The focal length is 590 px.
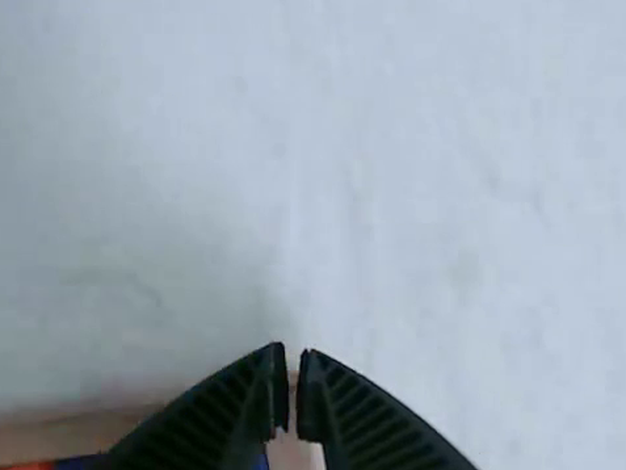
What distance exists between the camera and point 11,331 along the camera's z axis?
0.150m

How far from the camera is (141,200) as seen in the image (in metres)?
0.140

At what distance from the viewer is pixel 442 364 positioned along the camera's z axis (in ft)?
0.492

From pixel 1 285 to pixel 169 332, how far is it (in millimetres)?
43

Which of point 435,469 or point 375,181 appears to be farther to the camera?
point 375,181

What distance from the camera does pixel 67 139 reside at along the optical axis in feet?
0.456

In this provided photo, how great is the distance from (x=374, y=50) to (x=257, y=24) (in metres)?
0.027

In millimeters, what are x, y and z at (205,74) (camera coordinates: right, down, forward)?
(-25, -37, 138)

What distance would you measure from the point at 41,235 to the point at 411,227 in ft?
0.293

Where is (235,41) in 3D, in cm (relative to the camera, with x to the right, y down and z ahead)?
(-1.8, -4.4, 13.7)

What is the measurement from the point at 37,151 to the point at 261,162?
0.172 feet

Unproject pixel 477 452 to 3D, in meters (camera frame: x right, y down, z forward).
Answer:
(0.043, 0.056, 0.154)

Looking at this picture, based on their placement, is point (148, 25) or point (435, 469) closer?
point (435, 469)

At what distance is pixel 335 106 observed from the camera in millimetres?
139

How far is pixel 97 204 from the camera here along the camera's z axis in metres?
0.141

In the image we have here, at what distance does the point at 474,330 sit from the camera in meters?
0.148

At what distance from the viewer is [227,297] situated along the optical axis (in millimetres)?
148

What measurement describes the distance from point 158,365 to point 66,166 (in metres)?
0.054

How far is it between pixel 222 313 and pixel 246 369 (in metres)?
0.032

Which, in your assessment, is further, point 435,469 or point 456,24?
point 456,24

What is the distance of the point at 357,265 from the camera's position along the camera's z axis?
0.479 feet
